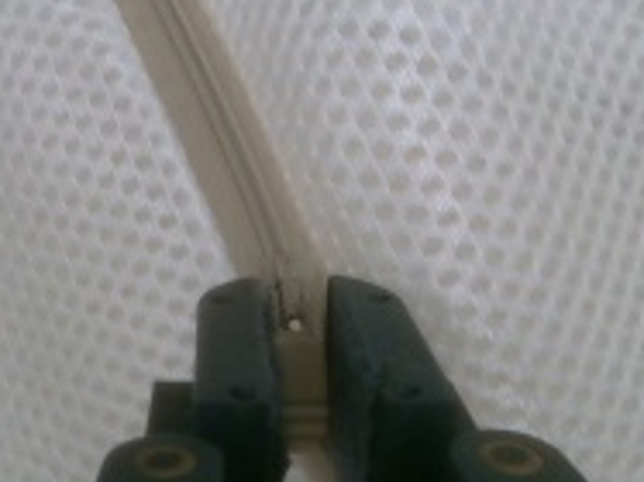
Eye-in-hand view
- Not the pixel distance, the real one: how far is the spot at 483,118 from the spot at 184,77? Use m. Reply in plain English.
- approx 0.054 m
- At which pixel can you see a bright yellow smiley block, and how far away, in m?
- No bright yellow smiley block in view, so I can't say.
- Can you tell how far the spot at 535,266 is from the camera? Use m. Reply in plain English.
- 0.138 m or so.
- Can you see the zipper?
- Yes
